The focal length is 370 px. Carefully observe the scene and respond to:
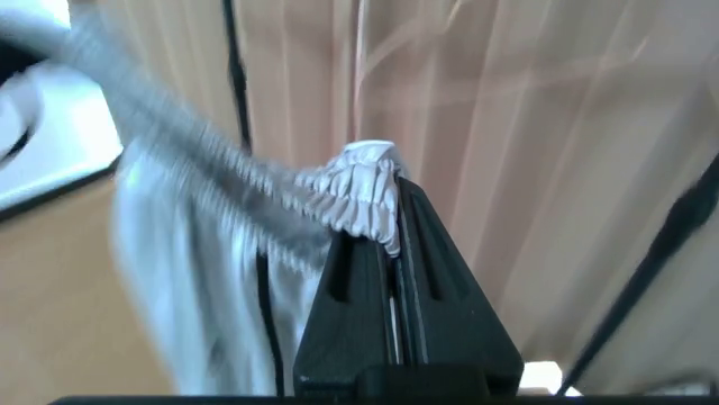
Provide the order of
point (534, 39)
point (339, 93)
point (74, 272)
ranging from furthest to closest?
point (74, 272), point (339, 93), point (534, 39)

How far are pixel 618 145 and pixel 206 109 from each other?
3.590ft

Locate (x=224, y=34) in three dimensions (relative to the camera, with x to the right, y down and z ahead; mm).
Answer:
(-349, -430, 915)

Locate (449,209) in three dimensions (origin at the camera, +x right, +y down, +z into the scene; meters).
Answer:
(0.229, 0.019, 0.923)

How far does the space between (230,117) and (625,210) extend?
3.426 feet

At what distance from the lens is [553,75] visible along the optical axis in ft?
2.16

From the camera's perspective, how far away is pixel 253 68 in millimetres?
945

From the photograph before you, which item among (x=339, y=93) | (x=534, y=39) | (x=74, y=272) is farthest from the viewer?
(x=74, y=272)

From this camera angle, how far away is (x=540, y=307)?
3.136ft

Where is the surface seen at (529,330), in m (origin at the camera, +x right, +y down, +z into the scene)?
(0.478, 0.360, 1.011)

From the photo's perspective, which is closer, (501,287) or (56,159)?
(501,287)

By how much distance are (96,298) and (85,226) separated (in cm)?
37.5

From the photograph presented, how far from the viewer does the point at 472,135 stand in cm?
79.1

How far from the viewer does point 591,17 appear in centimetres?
58.5

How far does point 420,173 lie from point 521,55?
0.34 m

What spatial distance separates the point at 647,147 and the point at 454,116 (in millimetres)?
357

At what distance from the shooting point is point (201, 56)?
1.01 m

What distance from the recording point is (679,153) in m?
0.64

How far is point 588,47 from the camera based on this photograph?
61.0cm

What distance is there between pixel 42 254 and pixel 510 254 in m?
1.58

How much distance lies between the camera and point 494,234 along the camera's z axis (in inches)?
35.40

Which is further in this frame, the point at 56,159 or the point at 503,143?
the point at 56,159

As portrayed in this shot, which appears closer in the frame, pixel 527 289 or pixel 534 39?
pixel 534 39
